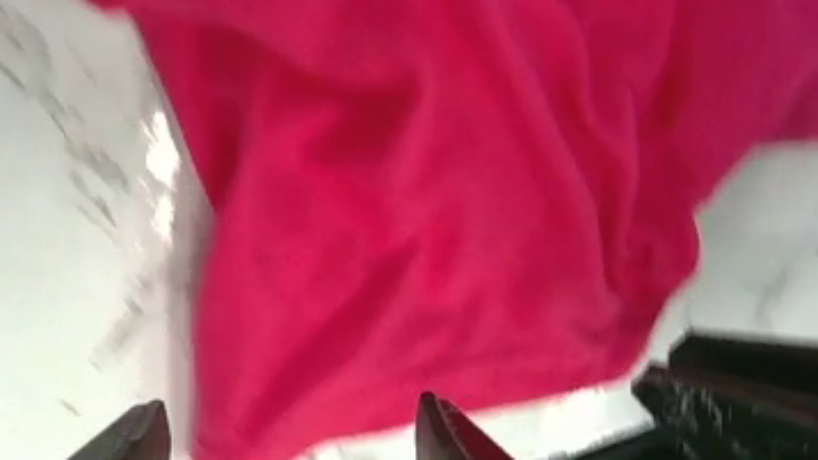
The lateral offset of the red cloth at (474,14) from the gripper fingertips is 39 mm to the right.
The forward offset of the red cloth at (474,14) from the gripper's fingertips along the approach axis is 87 mm.
